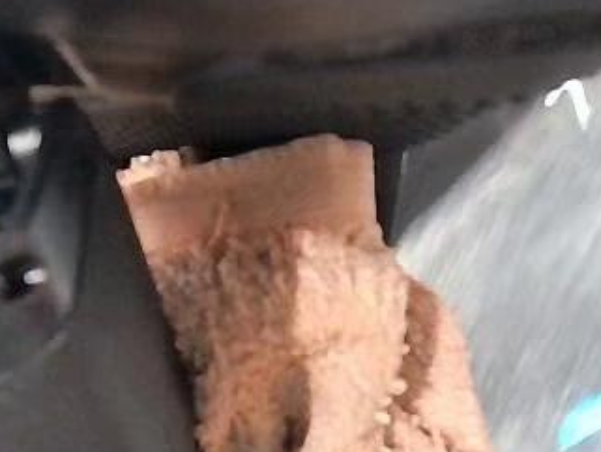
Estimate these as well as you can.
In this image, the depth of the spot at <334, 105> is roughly 7.1 cm.
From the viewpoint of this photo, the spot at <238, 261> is 7.7 cm away.
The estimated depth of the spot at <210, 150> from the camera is 8.2 cm.
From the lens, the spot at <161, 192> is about 8.0 cm away.
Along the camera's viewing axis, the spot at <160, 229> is 8.0 cm out.
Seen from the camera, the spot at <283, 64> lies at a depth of 6.3 cm.
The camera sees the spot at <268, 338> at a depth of 7.5 cm.
